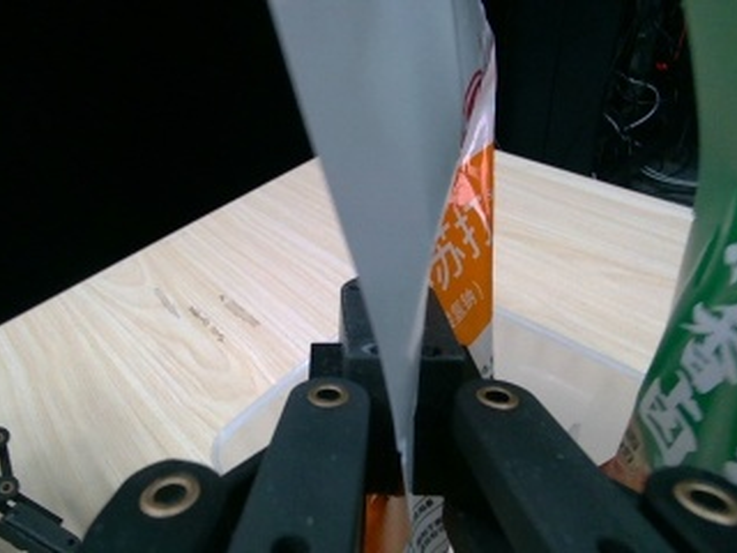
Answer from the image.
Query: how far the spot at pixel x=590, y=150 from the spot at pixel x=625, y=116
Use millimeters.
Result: Around 248 mm, point to point.
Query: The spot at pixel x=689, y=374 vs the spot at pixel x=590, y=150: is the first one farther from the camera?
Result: no
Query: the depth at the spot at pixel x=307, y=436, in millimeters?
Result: The depth is 62 mm.
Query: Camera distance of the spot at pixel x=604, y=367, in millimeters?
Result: The depth is 194 mm.
